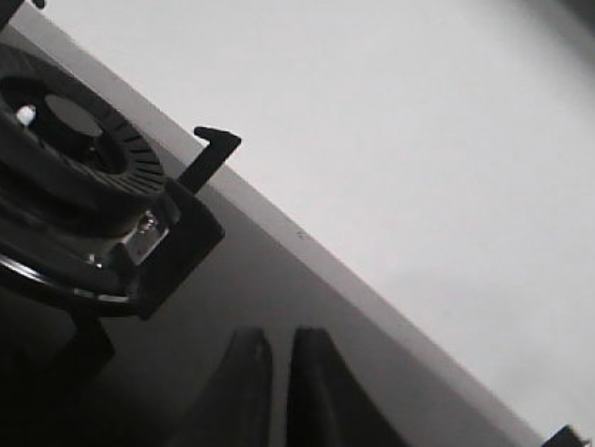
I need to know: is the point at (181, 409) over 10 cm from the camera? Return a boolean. True
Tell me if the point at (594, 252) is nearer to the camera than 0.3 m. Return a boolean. False
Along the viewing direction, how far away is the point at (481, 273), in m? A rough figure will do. 0.64 m.
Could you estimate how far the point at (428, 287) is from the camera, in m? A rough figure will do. 0.64 m.
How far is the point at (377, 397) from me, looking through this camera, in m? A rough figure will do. 0.43 m.
